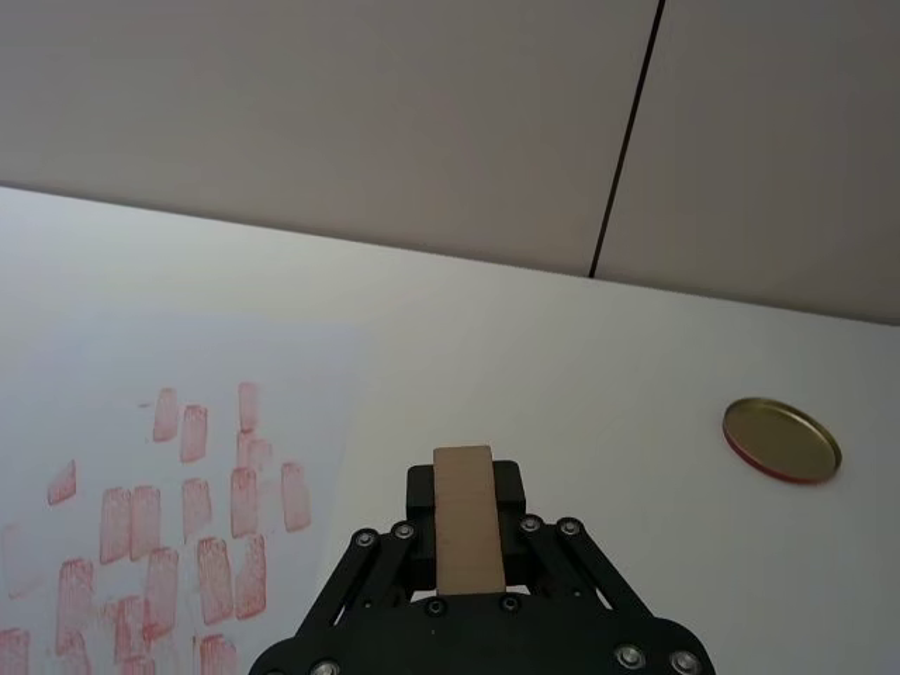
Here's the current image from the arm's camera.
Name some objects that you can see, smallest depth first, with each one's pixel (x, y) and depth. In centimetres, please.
white paper sheet: [127, 402], 32.5 cm
gold jar lid: [778, 439], 34.0 cm

